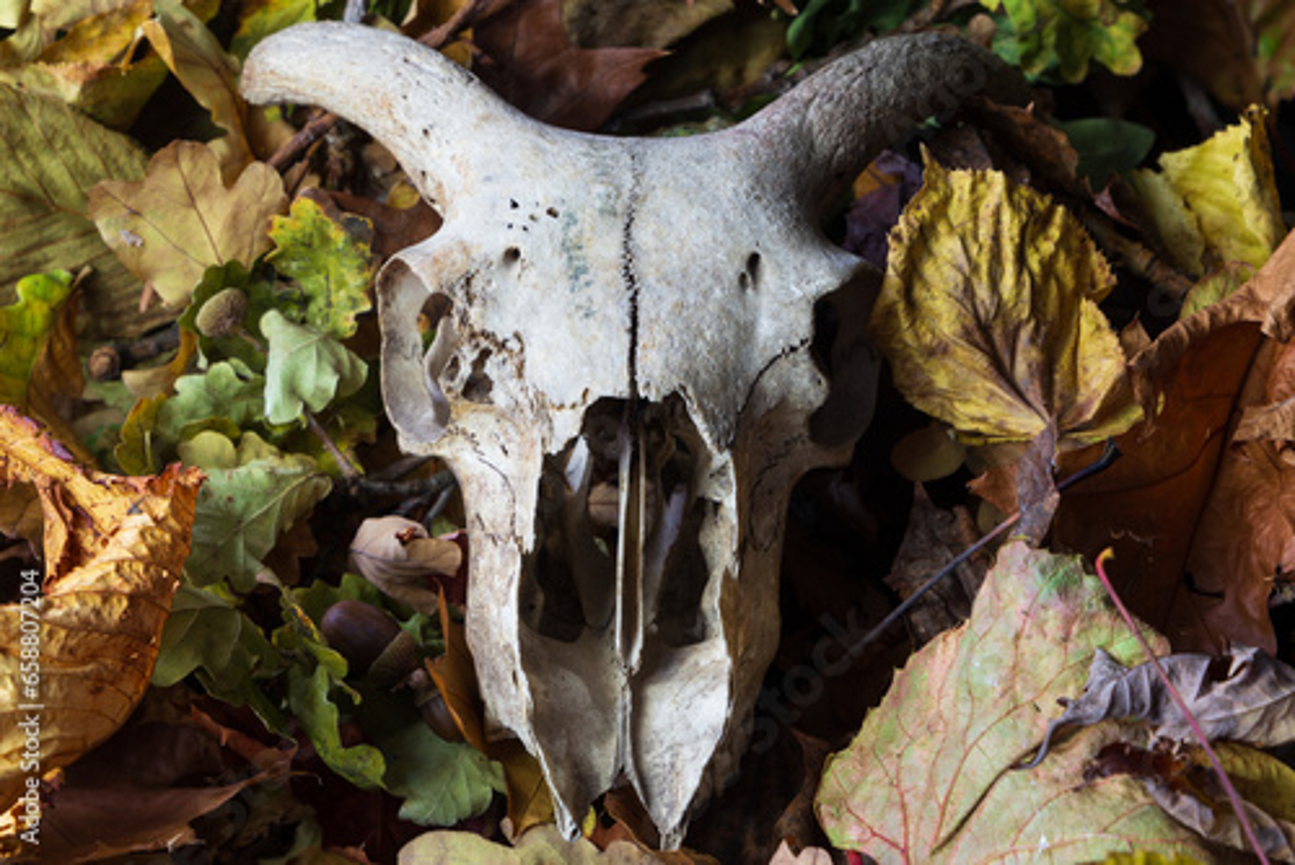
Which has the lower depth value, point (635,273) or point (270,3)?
point (635,273)

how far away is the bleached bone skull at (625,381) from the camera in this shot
54.1 cm

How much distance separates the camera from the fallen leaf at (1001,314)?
60.5 cm

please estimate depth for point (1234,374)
58.4 cm

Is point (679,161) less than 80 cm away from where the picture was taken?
yes

